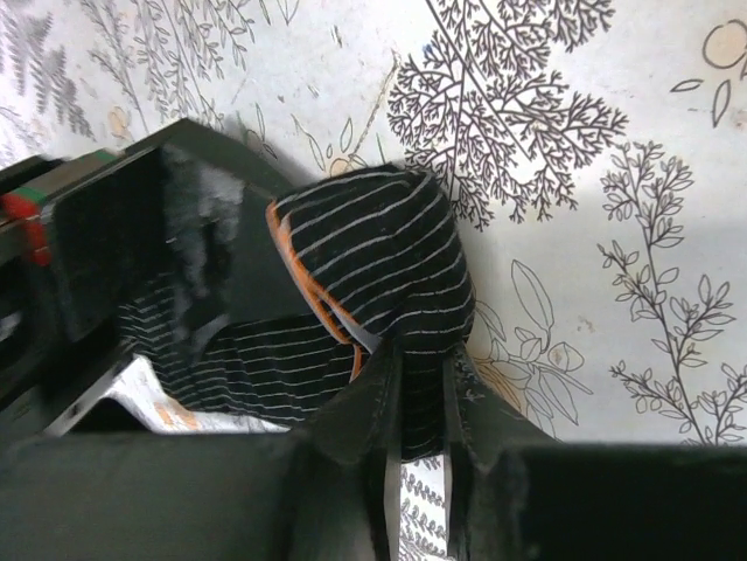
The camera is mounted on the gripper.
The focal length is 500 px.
the fabric at (365, 227) left/right from fingers:
Left 1.4 cm.
distance from camera to the fabric at (365, 227):
12.6 cm.
